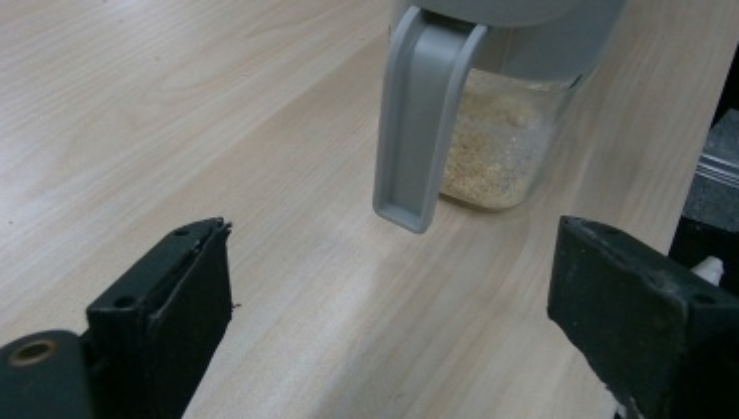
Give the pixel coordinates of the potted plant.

Not in this picture

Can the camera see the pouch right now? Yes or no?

No

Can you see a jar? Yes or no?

Yes

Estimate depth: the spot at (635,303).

7.3 cm

